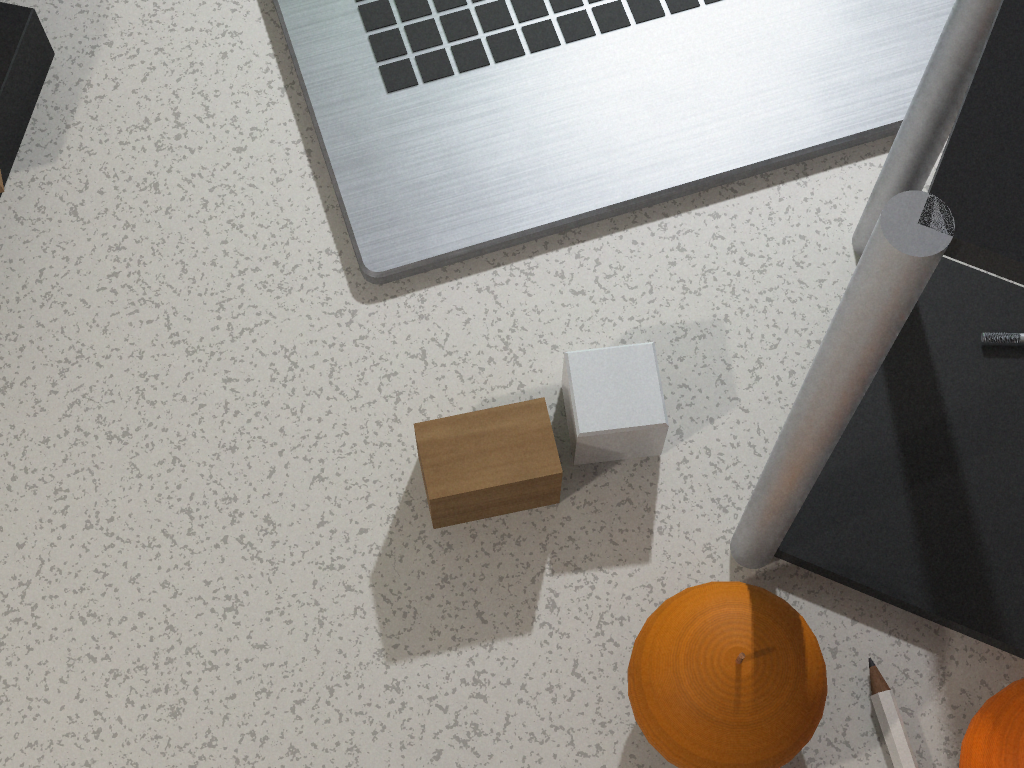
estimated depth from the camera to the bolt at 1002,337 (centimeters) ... 78
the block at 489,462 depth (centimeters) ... 73
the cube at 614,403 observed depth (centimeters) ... 74
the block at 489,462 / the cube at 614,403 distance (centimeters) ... 6
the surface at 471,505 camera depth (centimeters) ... 74
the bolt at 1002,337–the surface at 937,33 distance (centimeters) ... 17
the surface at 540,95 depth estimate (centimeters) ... 84
